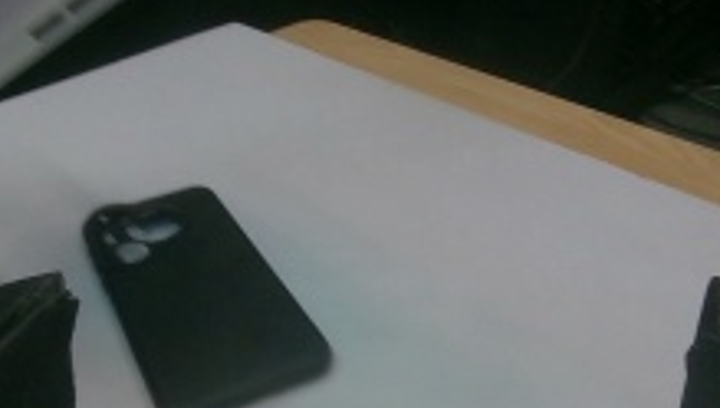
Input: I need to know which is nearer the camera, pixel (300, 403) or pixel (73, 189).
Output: Pixel (300, 403)
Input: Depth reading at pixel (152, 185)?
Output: About 0.433 metres
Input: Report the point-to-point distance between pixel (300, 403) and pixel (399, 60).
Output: About 0.407 metres
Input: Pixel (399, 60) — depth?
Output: About 0.635 metres
